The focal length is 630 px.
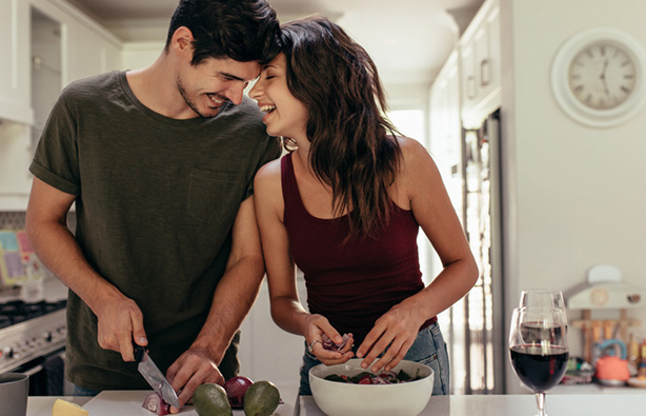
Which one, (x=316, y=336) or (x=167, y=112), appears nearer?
(x=316, y=336)

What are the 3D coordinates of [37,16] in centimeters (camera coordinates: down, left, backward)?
(-99, 148, -328)

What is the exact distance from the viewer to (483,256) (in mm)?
3292

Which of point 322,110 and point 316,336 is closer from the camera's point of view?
point 316,336

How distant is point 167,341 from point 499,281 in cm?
201

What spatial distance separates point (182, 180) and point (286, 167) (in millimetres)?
247

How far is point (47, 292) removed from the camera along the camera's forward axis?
3788mm

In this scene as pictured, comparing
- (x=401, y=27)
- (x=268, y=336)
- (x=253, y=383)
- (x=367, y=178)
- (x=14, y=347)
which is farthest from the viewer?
(x=401, y=27)

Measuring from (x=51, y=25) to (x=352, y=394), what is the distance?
308 cm

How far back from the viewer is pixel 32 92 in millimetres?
3289

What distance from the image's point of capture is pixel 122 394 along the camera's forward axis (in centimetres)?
122

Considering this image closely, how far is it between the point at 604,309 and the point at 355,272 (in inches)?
76.2

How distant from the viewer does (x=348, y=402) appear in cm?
103

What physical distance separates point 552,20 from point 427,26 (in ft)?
6.18

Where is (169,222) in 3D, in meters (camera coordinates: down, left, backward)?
(0.03, 0.36, -1.48)

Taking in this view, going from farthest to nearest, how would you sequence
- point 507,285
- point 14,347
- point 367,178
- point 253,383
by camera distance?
1. point 507,285
2. point 14,347
3. point 367,178
4. point 253,383

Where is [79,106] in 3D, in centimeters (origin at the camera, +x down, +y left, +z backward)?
(-23, 56, -146)

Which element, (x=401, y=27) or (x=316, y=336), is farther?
(x=401, y=27)

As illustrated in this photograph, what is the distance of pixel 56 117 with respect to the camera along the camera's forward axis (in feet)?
4.77

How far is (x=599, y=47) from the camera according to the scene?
2.88 m

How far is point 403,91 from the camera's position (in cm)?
657

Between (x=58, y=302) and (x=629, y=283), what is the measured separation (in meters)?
2.71

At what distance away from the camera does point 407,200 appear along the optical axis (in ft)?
4.58
